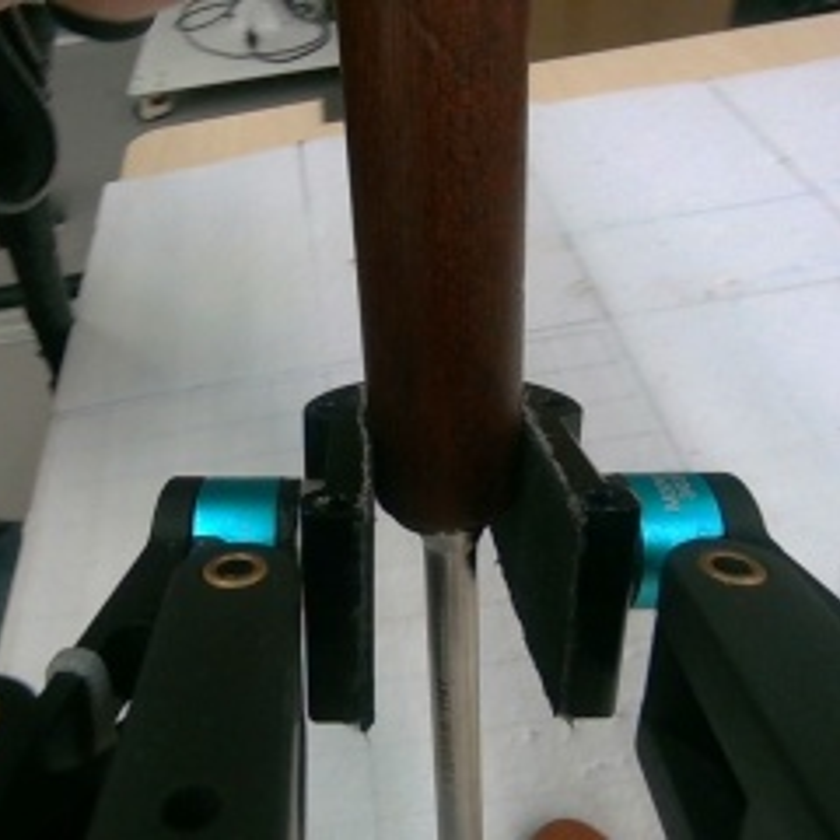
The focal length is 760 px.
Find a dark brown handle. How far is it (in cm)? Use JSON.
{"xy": [432, 50], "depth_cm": 6.9}
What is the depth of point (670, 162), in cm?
40.7
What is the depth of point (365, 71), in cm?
7.2
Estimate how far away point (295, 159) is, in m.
0.459
